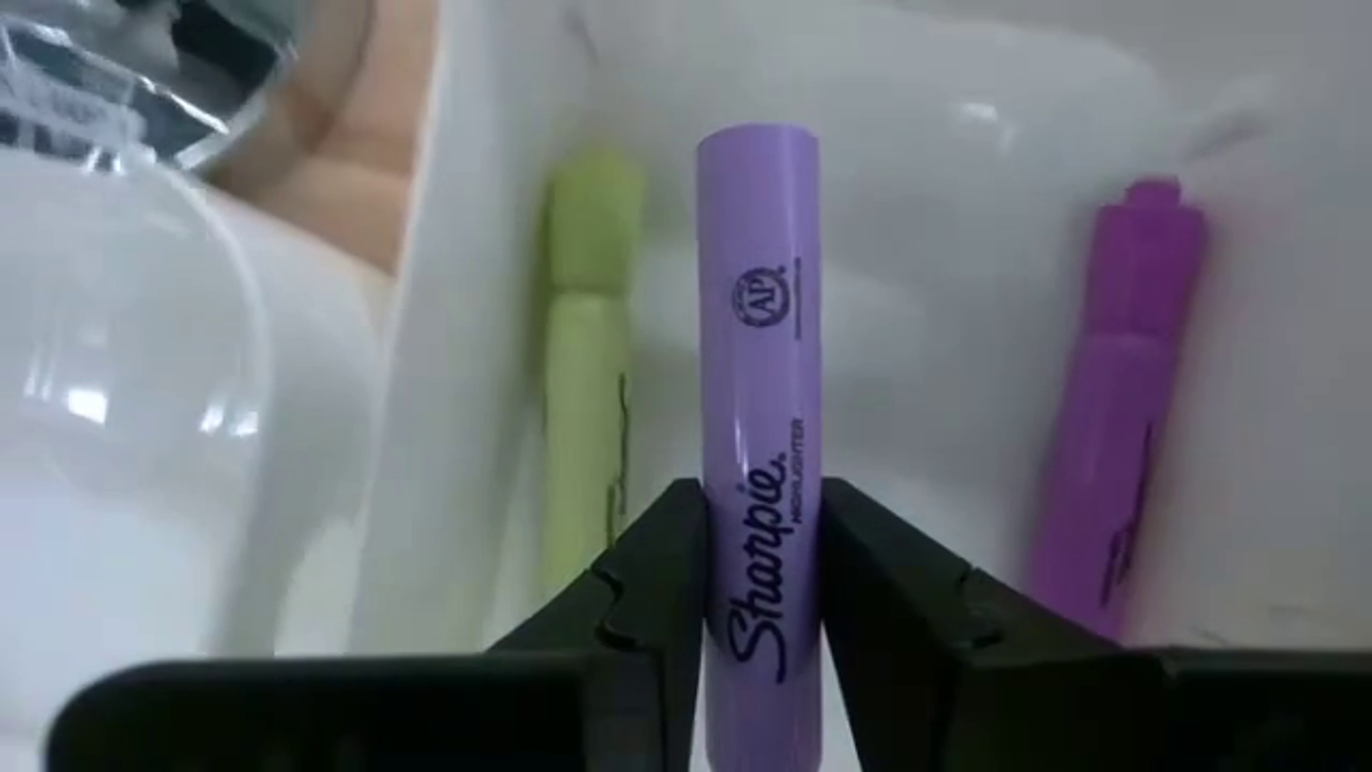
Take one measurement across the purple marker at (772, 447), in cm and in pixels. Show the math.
Physical size ~ 1.5 cm
Endpoints: (706, 449), (819, 447)
Apparent size = sqrt((819 - 706)**2 + (449 - 447)**2) = 113 px
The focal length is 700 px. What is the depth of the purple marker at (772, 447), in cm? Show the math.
Depth = focal length * physical size / apparent size = 700 * 1.5 / 113 = 9.3 cm
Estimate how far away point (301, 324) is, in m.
0.081
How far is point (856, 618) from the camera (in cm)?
8.1
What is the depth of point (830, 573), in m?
0.090
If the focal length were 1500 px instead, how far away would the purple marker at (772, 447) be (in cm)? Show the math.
Depth = focal length * physical size / apparent size = 1500 * 1.5 / 113 = 19.9 cm
